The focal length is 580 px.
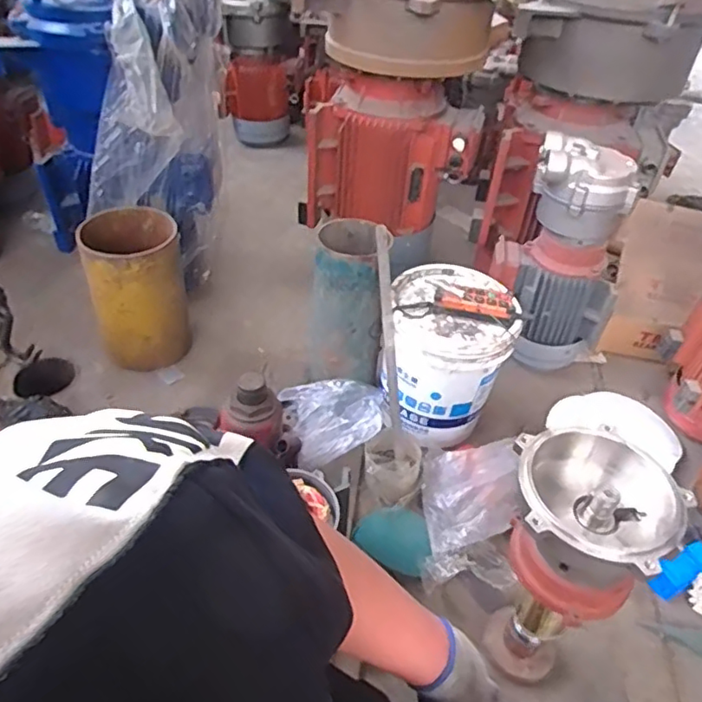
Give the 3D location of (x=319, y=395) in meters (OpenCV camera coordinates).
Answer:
(-0.070, 0.098, 1.277)

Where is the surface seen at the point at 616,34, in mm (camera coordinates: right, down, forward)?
(559, -666, 1221)

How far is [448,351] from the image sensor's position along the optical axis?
3.581 ft

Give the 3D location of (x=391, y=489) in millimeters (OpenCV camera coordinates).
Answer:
(80, 276, 1158)

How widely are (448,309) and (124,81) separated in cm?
81.7

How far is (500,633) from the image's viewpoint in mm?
987

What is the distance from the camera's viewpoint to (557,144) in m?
1.27

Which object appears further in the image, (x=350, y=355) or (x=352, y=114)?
(x=352, y=114)

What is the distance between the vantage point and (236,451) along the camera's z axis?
35.1 cm

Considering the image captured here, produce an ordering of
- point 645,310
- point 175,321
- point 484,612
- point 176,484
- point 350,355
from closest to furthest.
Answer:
point 176,484 < point 484,612 < point 350,355 < point 175,321 < point 645,310

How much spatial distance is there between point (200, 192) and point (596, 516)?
46.73 inches

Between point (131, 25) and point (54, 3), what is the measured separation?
0.16m

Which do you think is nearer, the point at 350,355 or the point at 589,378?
the point at 350,355

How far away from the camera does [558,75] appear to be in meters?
1.30

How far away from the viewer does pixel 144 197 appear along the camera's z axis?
54.55 inches

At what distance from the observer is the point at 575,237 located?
4.164 feet

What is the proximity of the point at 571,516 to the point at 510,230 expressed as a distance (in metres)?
1.02

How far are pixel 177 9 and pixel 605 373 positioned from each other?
1304mm

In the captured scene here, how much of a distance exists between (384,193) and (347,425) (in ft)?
2.32

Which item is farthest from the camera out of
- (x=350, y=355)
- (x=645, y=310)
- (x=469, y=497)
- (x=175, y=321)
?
(x=645, y=310)

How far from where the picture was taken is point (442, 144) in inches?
59.22

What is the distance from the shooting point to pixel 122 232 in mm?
1377

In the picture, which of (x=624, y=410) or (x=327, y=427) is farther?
(x=624, y=410)
